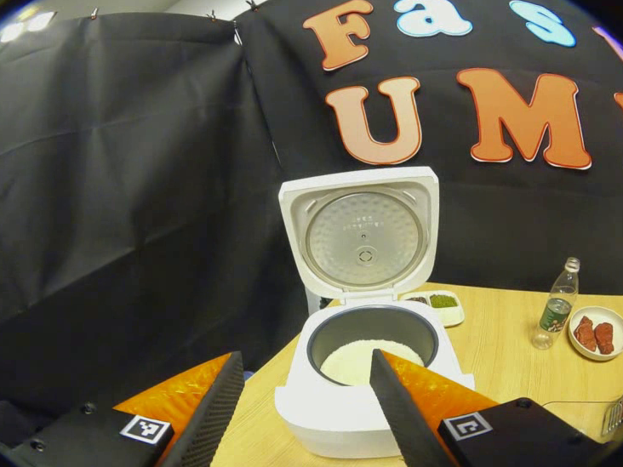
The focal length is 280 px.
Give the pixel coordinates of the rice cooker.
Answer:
(366, 362)

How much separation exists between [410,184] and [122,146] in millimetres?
736

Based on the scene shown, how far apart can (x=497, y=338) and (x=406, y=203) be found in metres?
0.416

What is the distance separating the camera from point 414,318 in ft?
1.354

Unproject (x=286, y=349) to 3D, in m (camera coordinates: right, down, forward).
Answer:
(-0.060, 0.318, 0.602)

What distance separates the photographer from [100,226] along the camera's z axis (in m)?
0.550

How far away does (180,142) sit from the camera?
750 mm

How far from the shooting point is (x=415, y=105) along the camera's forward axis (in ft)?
2.285

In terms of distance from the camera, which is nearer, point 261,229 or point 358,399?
point 358,399

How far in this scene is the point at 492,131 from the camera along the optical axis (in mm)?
579

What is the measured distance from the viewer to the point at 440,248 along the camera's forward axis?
803 mm

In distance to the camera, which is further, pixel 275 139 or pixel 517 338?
pixel 275 139

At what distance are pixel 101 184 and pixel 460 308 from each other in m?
0.995

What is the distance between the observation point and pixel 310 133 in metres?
1.011

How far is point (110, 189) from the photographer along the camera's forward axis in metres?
0.571

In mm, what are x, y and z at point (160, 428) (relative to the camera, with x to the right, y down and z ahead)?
(-49, 72, 56)

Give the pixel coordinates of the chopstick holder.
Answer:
(619, 411)

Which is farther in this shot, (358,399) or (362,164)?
(362,164)

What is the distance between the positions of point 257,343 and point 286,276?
355 millimetres
